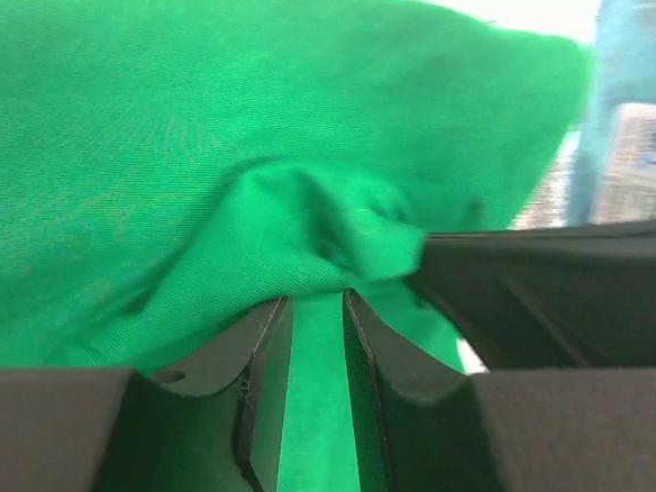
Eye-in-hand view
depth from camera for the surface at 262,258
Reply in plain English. The distance from the camera to the surface at 262,258 comes out to 0.125 m.
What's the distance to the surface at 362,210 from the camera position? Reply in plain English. From where the picture was taken, the surface at 362,210 is about 0.129 m away.
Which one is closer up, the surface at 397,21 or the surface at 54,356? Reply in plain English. Comparing the surface at 397,21 with the surface at 54,356, the nearer to the camera is the surface at 54,356.
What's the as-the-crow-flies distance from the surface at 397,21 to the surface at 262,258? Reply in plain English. Taking depth into account, the surface at 397,21 and the surface at 262,258 are 0.098 m apart.
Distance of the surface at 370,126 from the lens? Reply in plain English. The photo places the surface at 370,126 at a depth of 0.161 m.
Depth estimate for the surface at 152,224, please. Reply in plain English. Measured from the camera, the surface at 152,224 is 0.131 m away.
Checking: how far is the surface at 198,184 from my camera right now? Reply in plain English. From the lens, the surface at 198,184 is about 0.135 m away.
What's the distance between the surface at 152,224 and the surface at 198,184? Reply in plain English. Between the surface at 152,224 and the surface at 198,184, the distance is 0.018 m.
